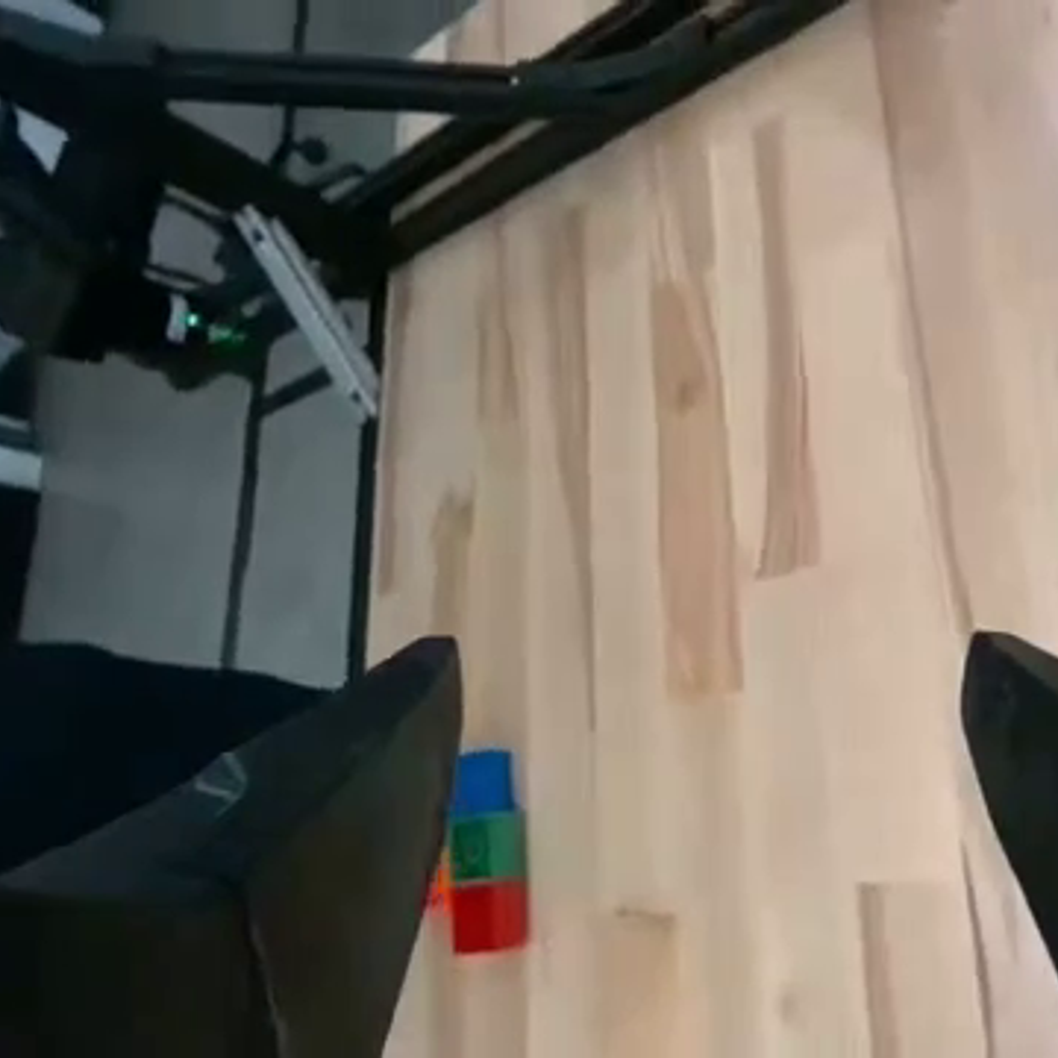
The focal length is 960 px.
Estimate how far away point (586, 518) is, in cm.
50.9
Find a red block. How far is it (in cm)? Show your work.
Position in the image: (489, 906)
Edge pixels: (454, 918), (527, 918)
Size in pixels = 527 − 454 = 73 px
Real size ≈ 3.6 cm
Depth = focal length × real size ÷ size in pixels = 960 × 3.6 ÷ 73 = 47.3 cm
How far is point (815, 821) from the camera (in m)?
0.39
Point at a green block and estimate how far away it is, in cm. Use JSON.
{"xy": [483, 836], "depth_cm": 47.1}
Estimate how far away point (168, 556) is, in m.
2.86
